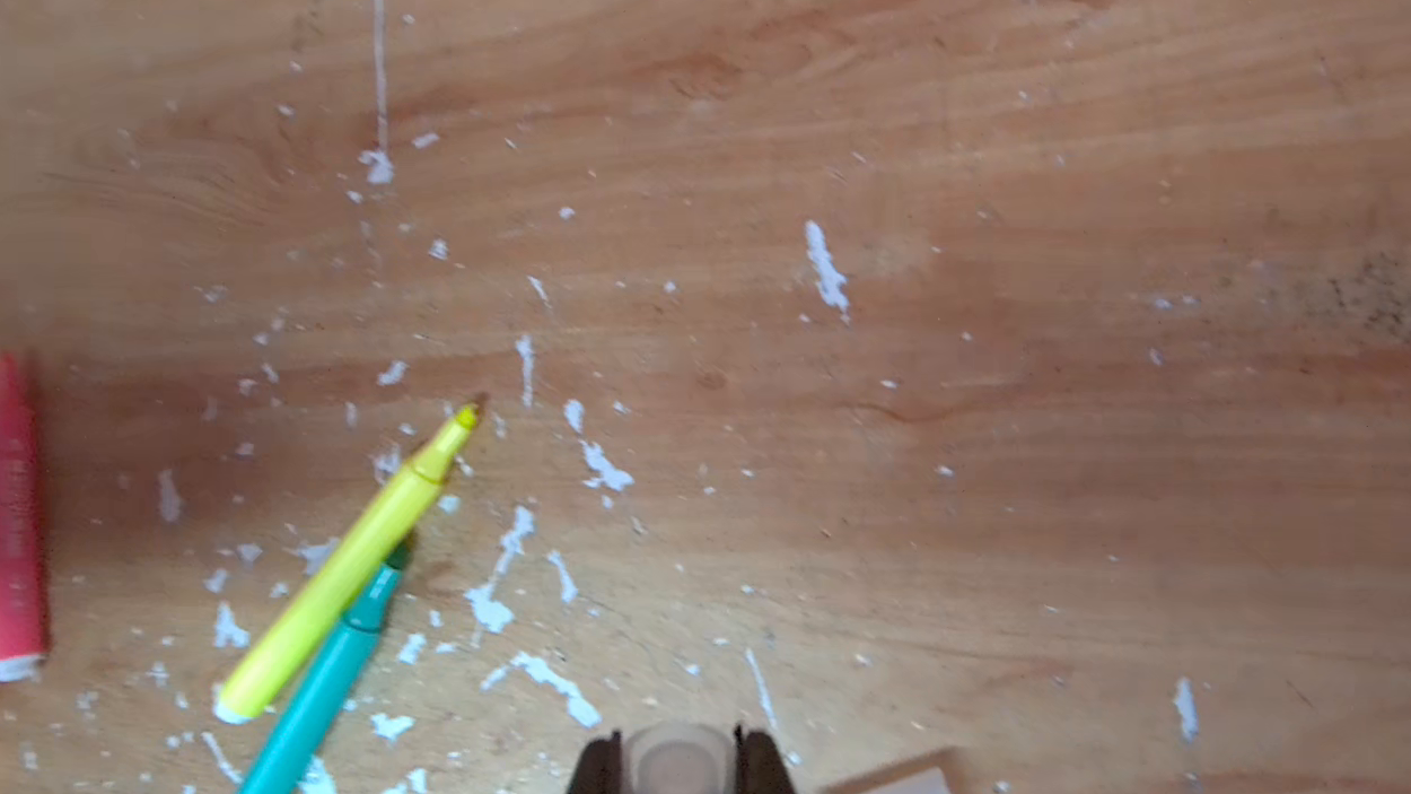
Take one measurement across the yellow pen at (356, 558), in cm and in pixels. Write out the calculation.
Actual size ≈ 12.3 cm
Edge pixels: (224, 721), (478, 411)
Apparent size = sqrt((478 - 224)^2 + (721 - 411)^2) = 401 px
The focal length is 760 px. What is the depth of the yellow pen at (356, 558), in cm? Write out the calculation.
Depth = focal length * actual size / apparent size = 760 * 12.3 / 401 = 23.3 cm
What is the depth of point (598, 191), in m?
0.262
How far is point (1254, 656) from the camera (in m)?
0.183
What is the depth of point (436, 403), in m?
0.262
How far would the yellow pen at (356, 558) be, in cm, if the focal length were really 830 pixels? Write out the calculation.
Depth = focal length * actual size / apparent size = 830 * 12.3 / 401 = 25.5 cm
